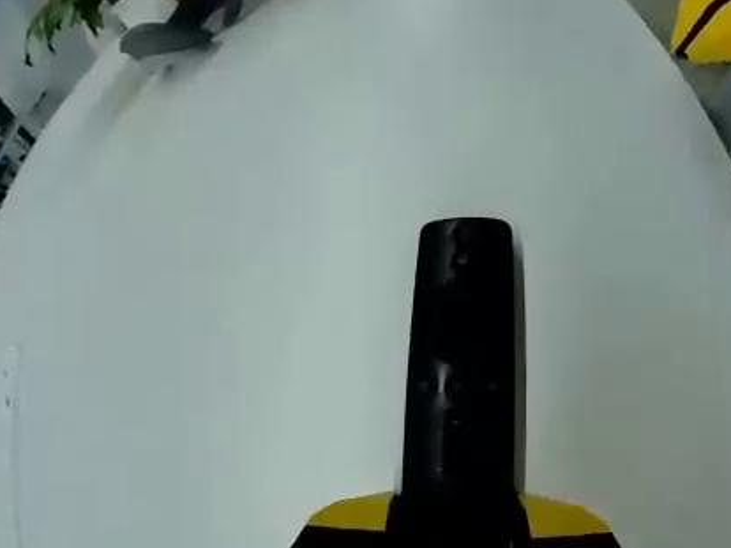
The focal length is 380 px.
Input: I need the actual distance from the black remote control seen at 461,403 to the spot at pixel 663,175, not the on-screen one.
1: 161 millimetres 2: 257 millimetres
Output: 1: 161 millimetres
Input: What's the depth to the black remote control seen at 461,403?
1: 187 millimetres 2: 325 millimetres 3: 108 millimetres 4: 62 millimetres
Output: 3: 108 millimetres
Input: Determine the distance from the spot at pixel 638,449 to the spot at pixel 514,168.
1: 297 millimetres 2: 141 millimetres
Output: 2: 141 millimetres
Input: camera distance: the spot at pixel 263,119 less than the spot at pixel 663,175?
1: No 2: Yes
Output: 1: No
Input: depth from camera for the spot at pixel 638,449
1: 389 millimetres 2: 199 millimetres 3: 102 millimetres 4: 52 millimetres
Output: 3: 102 millimetres
Input: Estimate the camera's range to the spot at pixel 514,168.
1: 78 millimetres 2: 799 millimetres 3: 368 millimetres 4: 169 millimetres
Output: 4: 169 millimetres
Input: Is the spot at pixel 290,395 more distant from the camera than 70 millimetres?
1: No 2: Yes
Output: 2: Yes
Input: Next, the distance between the spot at pixel 263,119 and the spot at pixel 290,395.
1: 103 millimetres 2: 186 millimetres 3: 334 millimetres 4: 603 millimetres
Output: 2: 186 millimetres
